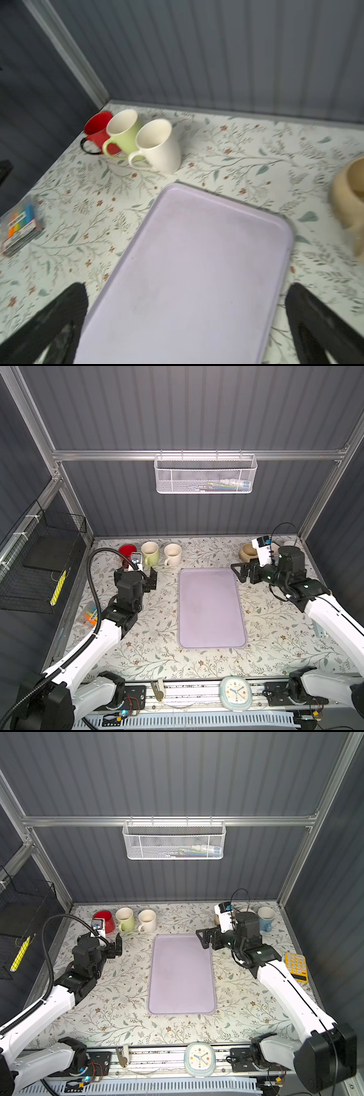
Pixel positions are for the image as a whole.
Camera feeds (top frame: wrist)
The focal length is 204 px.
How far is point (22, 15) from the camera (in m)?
0.583
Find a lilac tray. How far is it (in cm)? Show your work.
Pixel: (189, 267)
Edge pixels: (113, 269), (273, 315)
Apparent size = sqrt((273 - 113)^2 + (315 - 269)^2) = 166 px
Real size ≈ 27.8 cm
Distance from the camera = focal length * real size / apparent size = 204 * 27.8 / 166 = 34.2 cm
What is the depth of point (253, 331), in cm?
27.9
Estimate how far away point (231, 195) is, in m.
0.407
